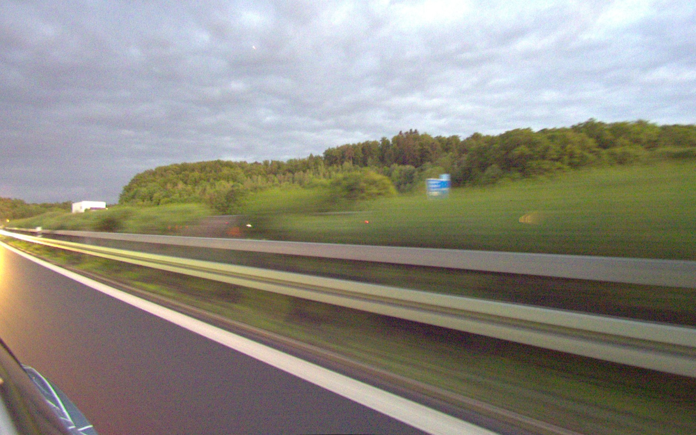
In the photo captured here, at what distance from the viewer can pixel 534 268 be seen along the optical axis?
122 inches

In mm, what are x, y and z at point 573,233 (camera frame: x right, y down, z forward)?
(2022, 150, 3173)

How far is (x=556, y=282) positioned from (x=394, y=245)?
1.69 m

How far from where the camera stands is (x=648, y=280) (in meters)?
2.61

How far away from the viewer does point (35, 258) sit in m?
16.5

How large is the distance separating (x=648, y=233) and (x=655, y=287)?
0.39m

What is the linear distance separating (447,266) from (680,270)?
68.9 inches

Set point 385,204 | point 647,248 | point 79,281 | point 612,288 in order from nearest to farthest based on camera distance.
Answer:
point 647,248
point 612,288
point 385,204
point 79,281

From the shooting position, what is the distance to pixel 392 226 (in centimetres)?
445

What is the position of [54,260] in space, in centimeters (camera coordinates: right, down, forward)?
(-1180, 176, 1479)

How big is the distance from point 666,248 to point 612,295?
40.4 inches

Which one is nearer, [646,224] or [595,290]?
[646,224]

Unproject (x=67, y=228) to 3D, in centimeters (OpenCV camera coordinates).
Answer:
(-1363, 57, 1793)

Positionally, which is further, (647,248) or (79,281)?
(79,281)

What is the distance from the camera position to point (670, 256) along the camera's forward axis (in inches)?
104

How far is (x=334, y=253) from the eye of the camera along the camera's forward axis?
4.73 metres

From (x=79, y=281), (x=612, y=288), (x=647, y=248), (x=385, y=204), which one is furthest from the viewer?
(x=79, y=281)

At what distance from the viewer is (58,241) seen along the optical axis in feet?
57.2

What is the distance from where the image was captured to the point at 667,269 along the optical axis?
255cm

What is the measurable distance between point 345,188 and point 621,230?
253ft

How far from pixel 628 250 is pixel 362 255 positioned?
252 centimetres

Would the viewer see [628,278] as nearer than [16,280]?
Yes

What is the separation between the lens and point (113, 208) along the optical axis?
16.6 m
